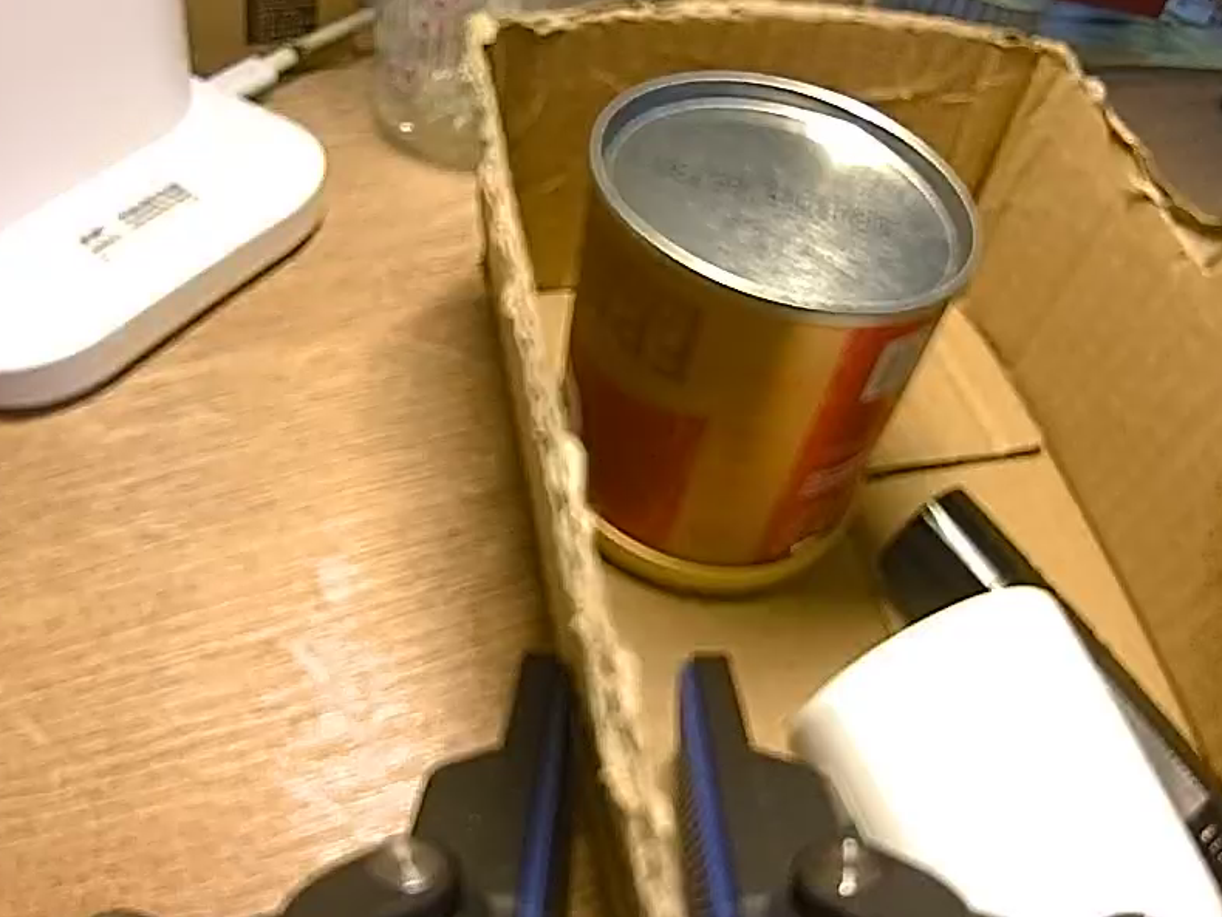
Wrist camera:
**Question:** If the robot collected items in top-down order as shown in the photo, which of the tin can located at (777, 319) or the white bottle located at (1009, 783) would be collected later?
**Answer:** the white bottle

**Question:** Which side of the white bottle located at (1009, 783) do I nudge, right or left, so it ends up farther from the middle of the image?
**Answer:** left

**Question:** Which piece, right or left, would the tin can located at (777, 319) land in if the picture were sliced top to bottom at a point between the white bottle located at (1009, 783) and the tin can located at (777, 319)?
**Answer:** left

